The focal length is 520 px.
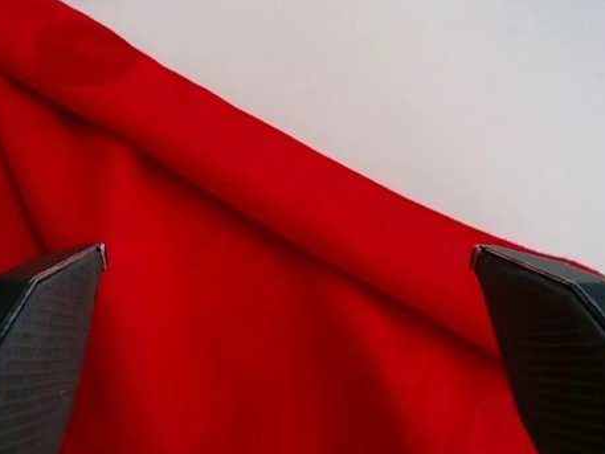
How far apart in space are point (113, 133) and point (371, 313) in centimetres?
10.3

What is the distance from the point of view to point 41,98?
176mm

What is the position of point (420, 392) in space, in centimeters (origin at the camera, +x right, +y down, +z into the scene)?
(2.7, 3.8, 12.4)

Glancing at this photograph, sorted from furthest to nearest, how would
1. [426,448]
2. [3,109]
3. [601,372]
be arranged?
1. [3,109]
2. [426,448]
3. [601,372]

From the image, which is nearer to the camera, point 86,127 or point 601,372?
point 601,372

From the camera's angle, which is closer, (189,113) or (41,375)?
(41,375)

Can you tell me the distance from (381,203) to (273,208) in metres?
0.035

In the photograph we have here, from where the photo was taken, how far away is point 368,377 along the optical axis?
4.99 inches

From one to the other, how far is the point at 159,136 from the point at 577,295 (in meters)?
0.131

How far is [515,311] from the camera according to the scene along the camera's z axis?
0.089 metres

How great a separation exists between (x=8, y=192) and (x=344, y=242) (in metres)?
0.105

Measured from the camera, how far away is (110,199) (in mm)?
152

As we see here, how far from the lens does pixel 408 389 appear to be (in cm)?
12.4

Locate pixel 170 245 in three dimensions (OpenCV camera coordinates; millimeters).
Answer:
(-39, 5, 151)

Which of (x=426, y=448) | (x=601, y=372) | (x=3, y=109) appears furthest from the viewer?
(x=3, y=109)

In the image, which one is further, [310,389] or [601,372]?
[310,389]

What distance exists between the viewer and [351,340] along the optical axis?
0.437 ft

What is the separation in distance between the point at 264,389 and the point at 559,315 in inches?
2.92

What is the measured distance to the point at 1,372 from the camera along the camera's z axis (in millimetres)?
61

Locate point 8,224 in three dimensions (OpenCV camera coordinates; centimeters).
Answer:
(-8.7, -0.1, 14.7)

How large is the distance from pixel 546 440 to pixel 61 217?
127mm

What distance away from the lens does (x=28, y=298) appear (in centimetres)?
6.9

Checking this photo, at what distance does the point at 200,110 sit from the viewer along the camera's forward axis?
0.593ft
